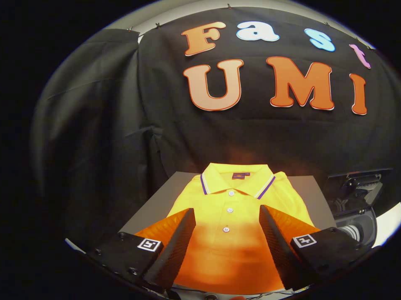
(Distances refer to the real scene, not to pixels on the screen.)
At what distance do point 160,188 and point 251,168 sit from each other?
0.940 feet

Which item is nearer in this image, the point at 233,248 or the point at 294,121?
the point at 233,248

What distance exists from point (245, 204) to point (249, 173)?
0.135 metres

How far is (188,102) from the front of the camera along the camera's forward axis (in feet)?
2.369

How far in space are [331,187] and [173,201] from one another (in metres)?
1.018

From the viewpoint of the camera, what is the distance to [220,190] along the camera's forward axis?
0.954 feet

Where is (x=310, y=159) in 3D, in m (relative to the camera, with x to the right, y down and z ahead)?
(0.619, 0.061, 0.576)

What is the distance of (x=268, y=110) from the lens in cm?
57.6

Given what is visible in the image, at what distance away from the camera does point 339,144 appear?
0.458 metres

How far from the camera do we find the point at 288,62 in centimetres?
41.8

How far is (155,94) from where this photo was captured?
2.476ft

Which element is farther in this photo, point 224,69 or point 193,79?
point 193,79

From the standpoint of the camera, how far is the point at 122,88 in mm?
627

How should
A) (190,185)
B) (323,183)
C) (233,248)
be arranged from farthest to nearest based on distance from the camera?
(323,183), (190,185), (233,248)

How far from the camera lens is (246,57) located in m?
0.499

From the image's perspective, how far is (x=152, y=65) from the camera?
0.674m

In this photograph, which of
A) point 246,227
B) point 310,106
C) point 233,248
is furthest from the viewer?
point 310,106

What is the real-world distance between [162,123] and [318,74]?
0.981 m

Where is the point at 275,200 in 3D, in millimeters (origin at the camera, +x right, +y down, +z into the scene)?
(151, 124, 230)

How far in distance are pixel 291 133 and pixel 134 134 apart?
88.9 cm

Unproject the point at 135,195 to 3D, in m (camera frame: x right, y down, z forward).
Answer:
(-0.459, 0.347, 0.795)

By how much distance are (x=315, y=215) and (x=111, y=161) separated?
0.917 metres

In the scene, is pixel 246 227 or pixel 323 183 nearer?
pixel 246 227
